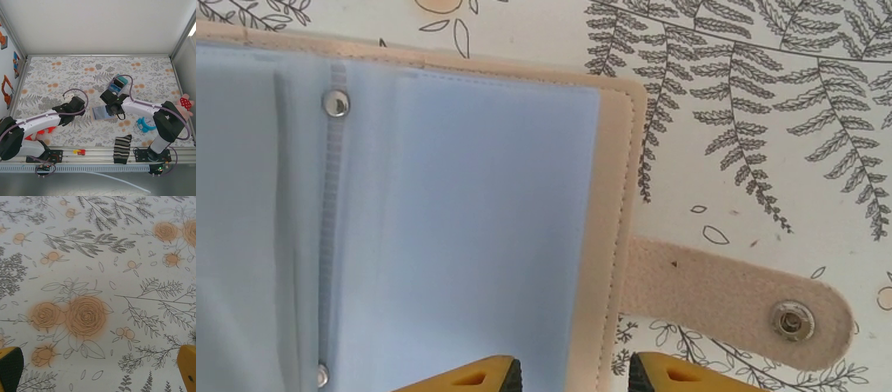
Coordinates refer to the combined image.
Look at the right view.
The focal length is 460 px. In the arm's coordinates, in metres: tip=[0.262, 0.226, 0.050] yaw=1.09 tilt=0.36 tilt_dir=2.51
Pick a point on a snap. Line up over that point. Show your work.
Snap: at (793, 322)
Going straight down, the gripper lands at: (569, 324)
Error right in the image: about 0.066 m
Error up in the image: about -0.004 m
Image right, in the arm's axes = (cos(yaw), sin(yaw)) = (cos(1.09), sin(1.09)) = (0.462, 0.887)
Image up, in the arm's axes = (-sin(yaw), cos(yaw)) = (-0.887, 0.462)
Move = error right * image right + error up * image up = 0.066 * (0.462, 0.887) + (-0.004) * (-0.887, 0.462) = (0.034, 0.057) m
Target = tip + move = (0.262, 0.226) + (0.034, 0.057) = (0.296, 0.283) m
Length of the move = sqrt(0.034^2 + 0.057^2) = 0.066 m
Lined up before the move (within 0.02 m)? 0.066 >= 0.02, so no
